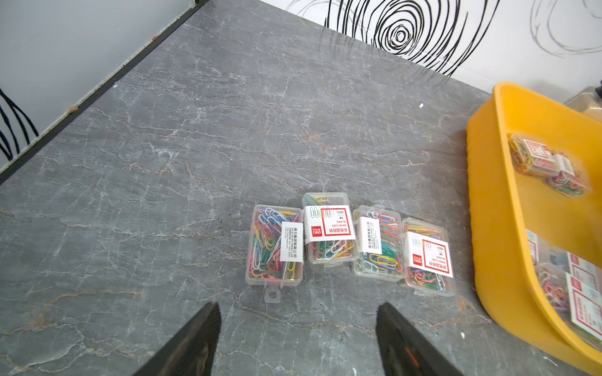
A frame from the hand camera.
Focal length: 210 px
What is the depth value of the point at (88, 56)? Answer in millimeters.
Roughly 297 mm
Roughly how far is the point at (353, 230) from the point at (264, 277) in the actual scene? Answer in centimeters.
Roughly 9.7 cm
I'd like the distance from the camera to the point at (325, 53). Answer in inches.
Roughly 15.6 in
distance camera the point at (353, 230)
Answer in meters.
Roughly 0.216 m
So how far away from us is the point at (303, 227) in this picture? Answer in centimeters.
Roughly 21.2 cm
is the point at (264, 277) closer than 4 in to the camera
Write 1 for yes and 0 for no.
0
